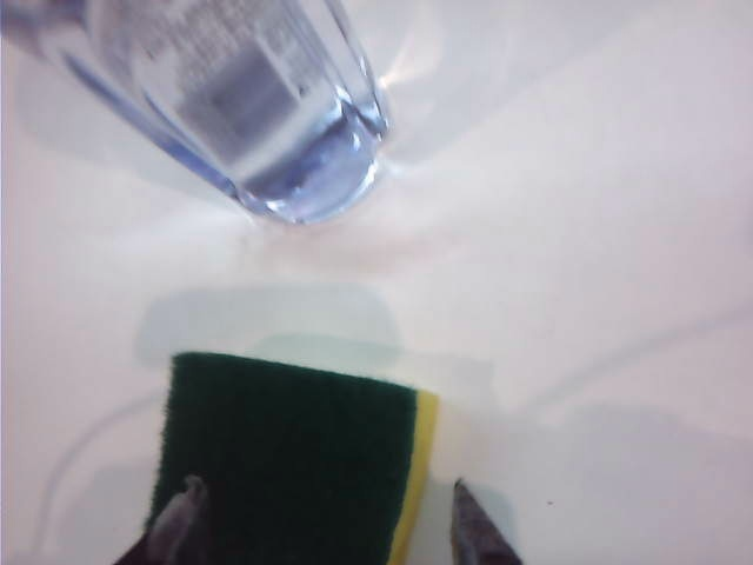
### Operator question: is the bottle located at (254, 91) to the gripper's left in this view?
Yes.

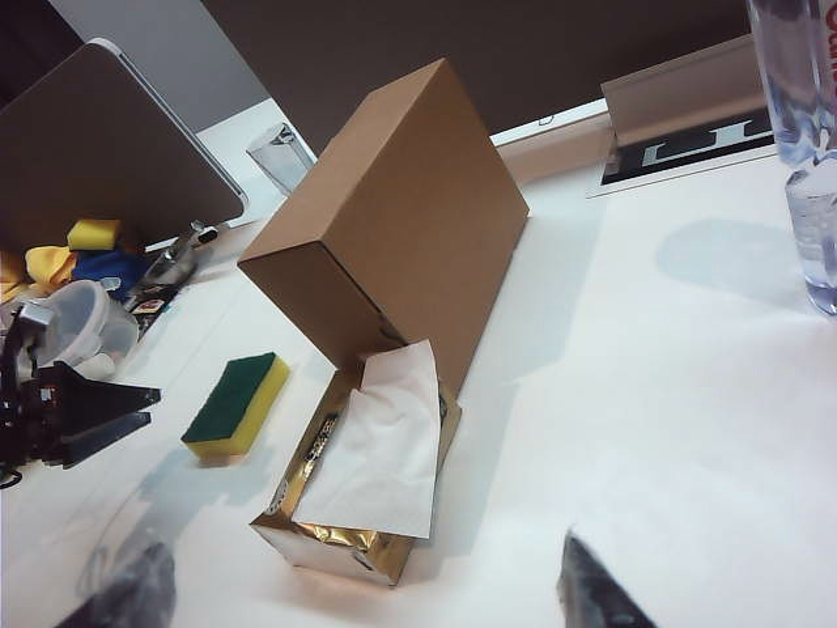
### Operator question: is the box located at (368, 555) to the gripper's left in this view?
Yes.

